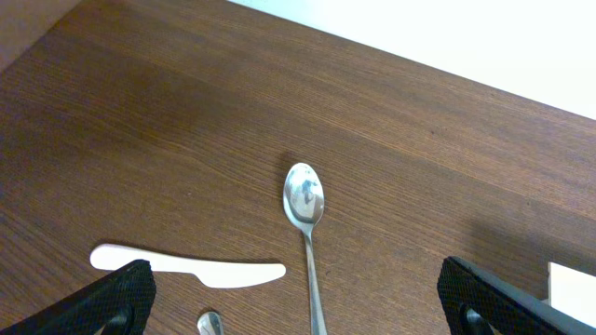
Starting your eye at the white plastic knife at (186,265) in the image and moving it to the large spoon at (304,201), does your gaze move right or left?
right
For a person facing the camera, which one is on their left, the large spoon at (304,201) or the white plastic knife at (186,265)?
the large spoon
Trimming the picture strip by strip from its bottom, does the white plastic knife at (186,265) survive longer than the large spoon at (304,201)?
no
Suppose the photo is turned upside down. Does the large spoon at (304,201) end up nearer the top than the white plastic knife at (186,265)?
no
